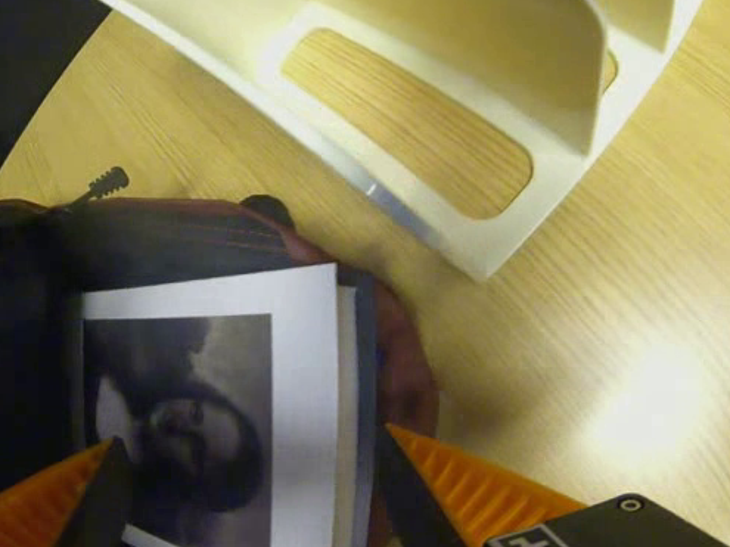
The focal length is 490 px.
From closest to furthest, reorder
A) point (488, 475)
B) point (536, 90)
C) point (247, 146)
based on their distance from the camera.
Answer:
point (488, 475)
point (536, 90)
point (247, 146)

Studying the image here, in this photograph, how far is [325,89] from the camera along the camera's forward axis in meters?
0.27

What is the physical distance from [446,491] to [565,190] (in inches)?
7.02

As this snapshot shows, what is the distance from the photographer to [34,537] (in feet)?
0.23

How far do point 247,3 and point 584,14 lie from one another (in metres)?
0.21

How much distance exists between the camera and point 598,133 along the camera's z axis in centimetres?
22.2

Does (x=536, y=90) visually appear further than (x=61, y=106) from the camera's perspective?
No

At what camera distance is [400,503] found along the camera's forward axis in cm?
12.8

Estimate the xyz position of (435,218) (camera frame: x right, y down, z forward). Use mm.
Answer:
(38, -32, 246)

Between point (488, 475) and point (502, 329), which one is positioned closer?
point (488, 475)

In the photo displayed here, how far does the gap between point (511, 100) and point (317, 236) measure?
0.14 meters

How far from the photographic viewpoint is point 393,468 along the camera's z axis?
13.9cm

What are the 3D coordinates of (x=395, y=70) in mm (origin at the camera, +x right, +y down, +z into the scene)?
(25, -133, 255)

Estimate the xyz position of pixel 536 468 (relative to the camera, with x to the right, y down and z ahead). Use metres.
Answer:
(0.099, 0.115, 0.223)

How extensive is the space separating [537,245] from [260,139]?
0.19 metres

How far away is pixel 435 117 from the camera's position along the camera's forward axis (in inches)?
9.72

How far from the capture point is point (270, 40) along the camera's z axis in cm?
27.3

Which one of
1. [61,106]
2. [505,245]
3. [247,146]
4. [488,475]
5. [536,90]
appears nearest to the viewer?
[488,475]

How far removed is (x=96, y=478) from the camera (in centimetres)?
10.7

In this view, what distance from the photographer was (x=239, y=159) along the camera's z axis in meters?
0.30

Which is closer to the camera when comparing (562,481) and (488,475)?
(488,475)

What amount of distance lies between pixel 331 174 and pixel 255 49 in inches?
4.29
